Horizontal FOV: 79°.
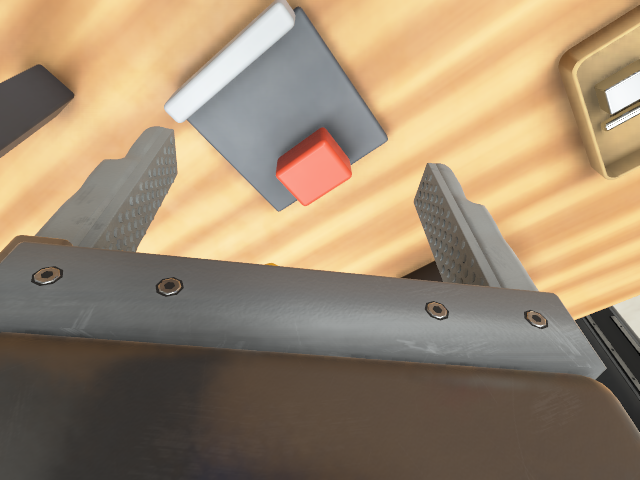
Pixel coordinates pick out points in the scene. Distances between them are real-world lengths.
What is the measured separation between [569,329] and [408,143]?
0.904 ft

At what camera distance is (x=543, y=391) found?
64mm

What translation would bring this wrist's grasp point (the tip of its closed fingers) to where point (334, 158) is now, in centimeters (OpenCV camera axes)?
(1.8, -3.2, 13.5)

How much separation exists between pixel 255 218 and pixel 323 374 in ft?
1.071

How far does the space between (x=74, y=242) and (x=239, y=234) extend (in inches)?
11.73

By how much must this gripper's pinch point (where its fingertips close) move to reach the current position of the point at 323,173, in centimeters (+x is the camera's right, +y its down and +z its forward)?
(1.0, -2.2, 14.3)

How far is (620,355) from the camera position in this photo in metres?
0.723

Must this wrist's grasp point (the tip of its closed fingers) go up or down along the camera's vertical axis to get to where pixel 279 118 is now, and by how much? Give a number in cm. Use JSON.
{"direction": "up", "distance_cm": 6.6}

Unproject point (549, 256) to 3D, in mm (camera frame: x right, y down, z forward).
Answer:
(247, 18, 418)

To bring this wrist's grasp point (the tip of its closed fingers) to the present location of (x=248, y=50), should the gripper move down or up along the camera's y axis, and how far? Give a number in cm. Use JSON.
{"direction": "up", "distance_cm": 9.3}

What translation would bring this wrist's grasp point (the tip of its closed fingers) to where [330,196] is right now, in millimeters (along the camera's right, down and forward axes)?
(17, -11, 203)

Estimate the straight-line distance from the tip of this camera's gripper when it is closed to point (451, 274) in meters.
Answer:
0.074

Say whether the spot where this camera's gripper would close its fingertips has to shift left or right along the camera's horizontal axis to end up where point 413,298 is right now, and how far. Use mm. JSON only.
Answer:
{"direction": "right", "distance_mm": 26}

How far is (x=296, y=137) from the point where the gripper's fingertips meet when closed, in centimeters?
16.4

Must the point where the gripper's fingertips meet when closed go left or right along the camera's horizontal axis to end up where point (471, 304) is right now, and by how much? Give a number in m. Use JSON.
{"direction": "right", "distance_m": 0.038}

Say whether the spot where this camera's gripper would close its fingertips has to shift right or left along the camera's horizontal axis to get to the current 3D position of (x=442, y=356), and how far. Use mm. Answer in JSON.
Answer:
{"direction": "right", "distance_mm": 29}

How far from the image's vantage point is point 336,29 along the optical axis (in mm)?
277

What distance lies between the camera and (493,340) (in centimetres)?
7.2

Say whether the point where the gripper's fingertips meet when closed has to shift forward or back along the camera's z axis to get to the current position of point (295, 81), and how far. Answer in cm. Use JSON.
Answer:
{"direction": "forward", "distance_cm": 12.8}

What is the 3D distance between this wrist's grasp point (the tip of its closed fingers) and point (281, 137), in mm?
165
